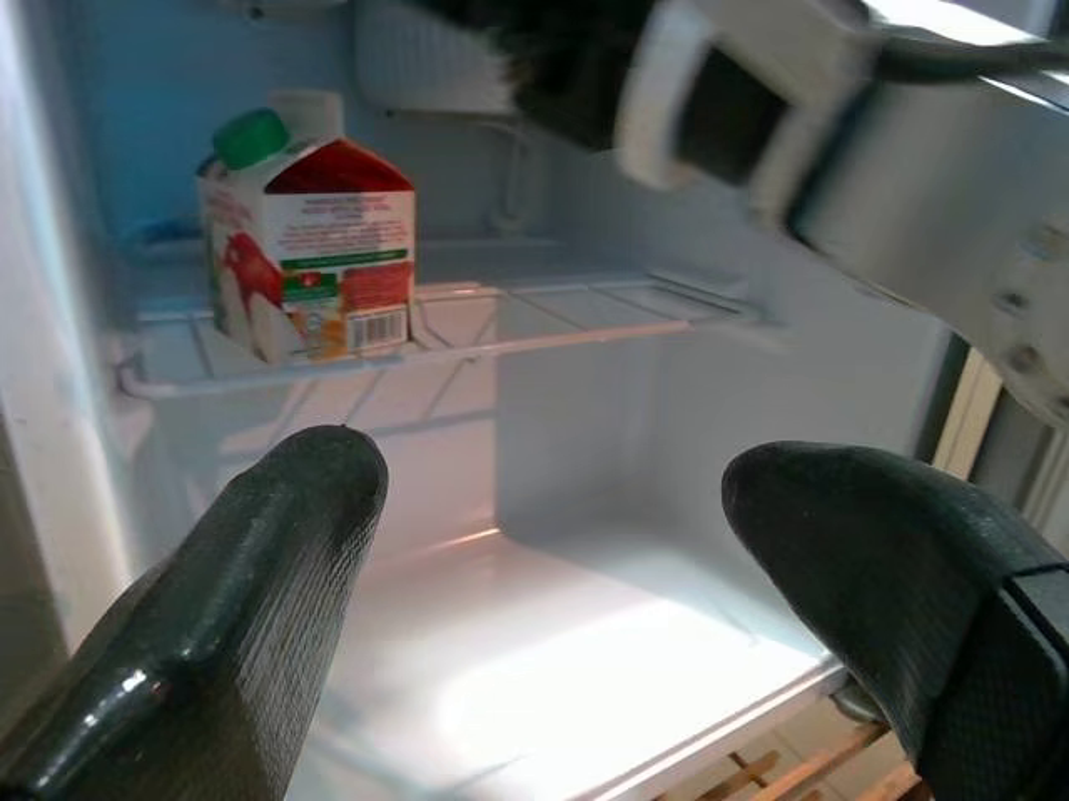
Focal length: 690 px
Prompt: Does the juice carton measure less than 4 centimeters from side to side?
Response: no

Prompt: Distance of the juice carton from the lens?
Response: ~27.8 centimeters

